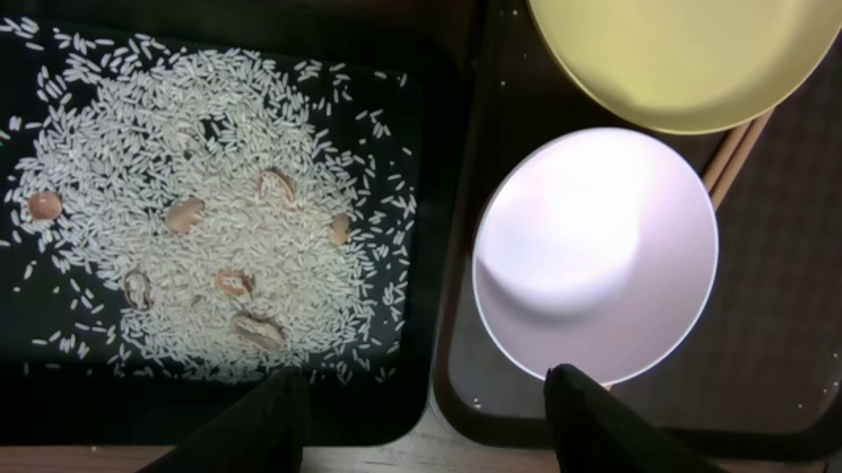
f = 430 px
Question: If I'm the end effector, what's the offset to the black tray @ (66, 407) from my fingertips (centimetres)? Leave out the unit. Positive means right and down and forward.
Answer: (-16.3, 8.3, 6.8)

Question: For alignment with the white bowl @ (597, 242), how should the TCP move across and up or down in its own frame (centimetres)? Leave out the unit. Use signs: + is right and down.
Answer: (9.6, 3.4)

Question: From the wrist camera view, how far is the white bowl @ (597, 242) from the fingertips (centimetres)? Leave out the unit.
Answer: 17.4

